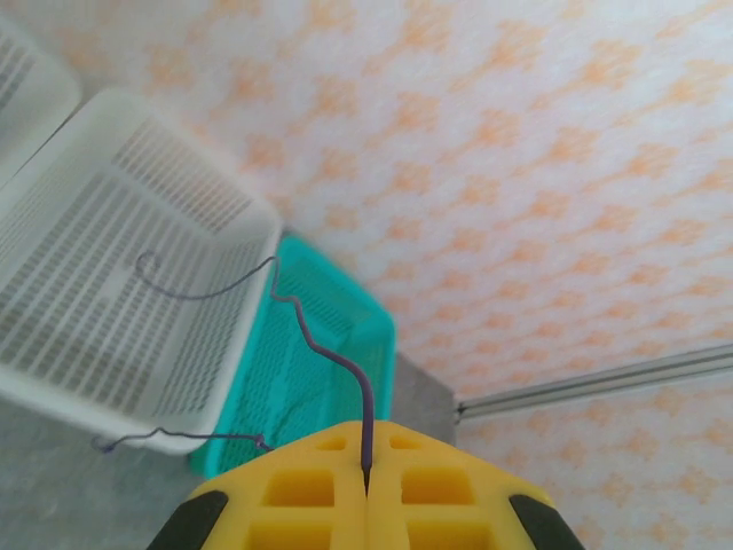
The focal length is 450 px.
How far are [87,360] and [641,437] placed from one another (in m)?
0.907

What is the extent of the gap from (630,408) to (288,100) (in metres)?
0.835

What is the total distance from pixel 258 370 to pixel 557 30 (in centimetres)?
54.4

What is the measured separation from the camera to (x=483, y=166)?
55.9cm

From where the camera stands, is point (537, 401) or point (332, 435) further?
point (537, 401)

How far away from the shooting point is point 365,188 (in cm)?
60.7

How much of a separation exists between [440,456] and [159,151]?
58.9cm

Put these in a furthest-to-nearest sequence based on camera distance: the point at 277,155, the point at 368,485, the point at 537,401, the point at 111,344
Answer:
the point at 537,401 → the point at 277,155 → the point at 111,344 → the point at 368,485

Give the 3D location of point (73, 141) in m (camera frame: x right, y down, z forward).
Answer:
(-0.291, -0.137, 0.453)

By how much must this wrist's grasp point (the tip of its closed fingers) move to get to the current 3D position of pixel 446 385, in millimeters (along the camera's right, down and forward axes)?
(193, 215, 934)

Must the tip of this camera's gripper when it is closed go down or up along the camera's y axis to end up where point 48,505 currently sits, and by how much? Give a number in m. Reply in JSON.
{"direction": "down", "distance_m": 0.178}

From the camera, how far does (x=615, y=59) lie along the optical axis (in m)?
0.441

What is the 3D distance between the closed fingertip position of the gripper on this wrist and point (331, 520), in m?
0.035

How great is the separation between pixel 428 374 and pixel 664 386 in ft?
1.474

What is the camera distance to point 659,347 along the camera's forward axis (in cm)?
81.8

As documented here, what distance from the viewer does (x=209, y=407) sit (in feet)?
1.509

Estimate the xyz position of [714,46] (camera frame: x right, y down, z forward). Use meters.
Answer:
(0.334, -0.217, 0.423)

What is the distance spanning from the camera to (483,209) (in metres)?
0.611

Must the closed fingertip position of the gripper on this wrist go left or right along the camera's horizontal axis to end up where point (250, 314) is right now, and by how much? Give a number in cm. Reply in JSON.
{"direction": "left", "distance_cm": 13.3}

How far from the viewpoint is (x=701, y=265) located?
64.5 centimetres

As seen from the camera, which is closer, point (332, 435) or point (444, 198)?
point (332, 435)

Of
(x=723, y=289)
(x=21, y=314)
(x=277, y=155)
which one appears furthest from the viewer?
(x=723, y=289)

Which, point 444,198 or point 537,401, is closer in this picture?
point 444,198

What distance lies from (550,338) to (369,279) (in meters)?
0.365

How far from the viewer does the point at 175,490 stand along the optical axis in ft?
1.652

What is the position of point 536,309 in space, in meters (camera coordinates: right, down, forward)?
(0.303, 0.058, 0.775)

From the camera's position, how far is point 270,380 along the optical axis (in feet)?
2.142
